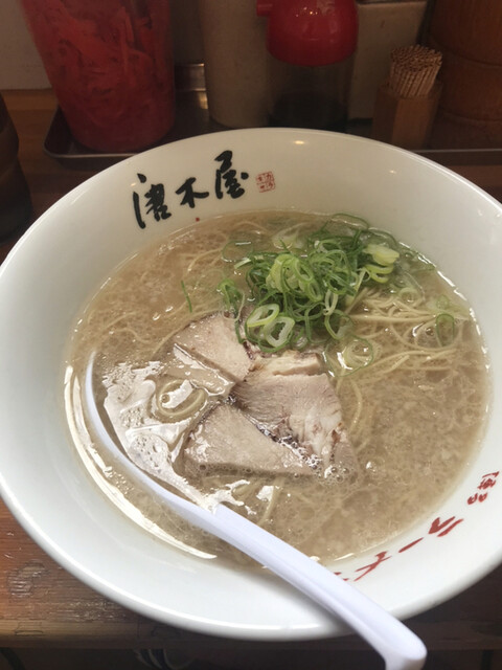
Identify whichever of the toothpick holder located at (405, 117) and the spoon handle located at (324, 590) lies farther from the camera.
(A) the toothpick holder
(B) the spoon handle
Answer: A
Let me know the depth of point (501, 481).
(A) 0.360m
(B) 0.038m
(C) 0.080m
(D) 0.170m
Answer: A
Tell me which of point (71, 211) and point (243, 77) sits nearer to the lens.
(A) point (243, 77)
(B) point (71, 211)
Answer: B
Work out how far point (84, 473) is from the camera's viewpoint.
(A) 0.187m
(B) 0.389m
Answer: B
